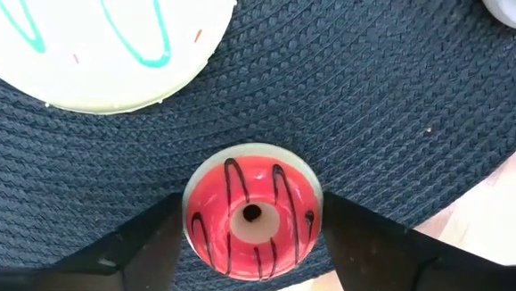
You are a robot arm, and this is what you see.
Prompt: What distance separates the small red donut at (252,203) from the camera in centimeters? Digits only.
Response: 9.1

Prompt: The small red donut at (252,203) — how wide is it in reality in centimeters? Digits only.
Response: 4.4

